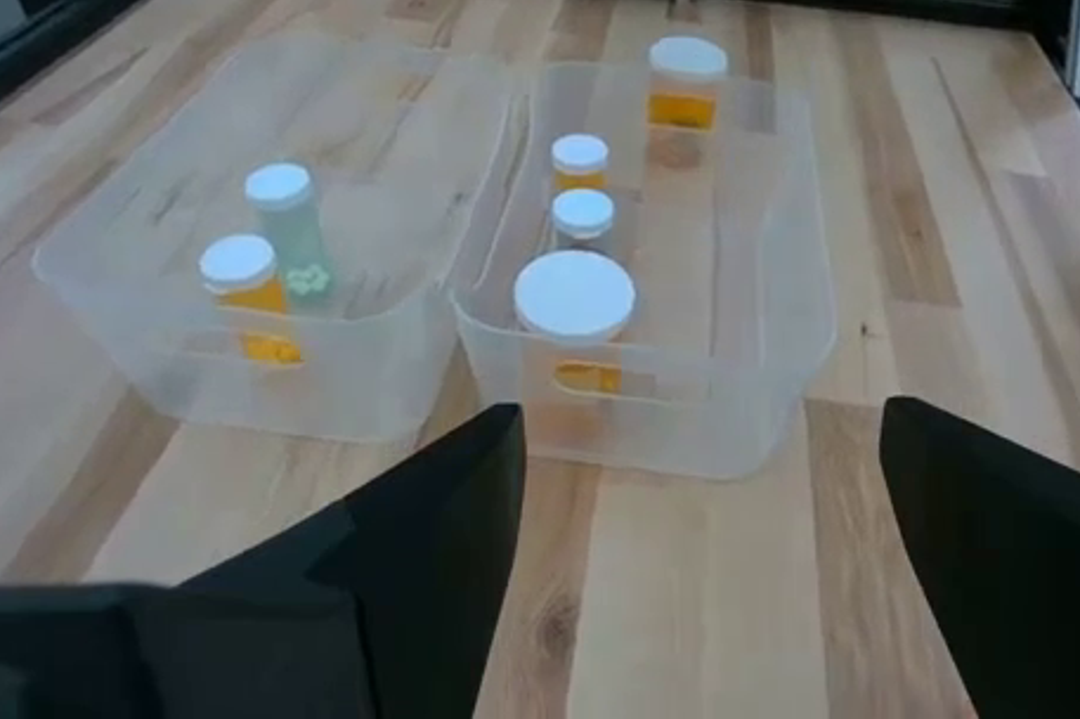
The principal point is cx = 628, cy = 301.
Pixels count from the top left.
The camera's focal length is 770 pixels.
Find the small bottle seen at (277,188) in the camera frame (x right, y down, z forward) and report its coordinates in cm.
-15.0, -4.8, 32.5
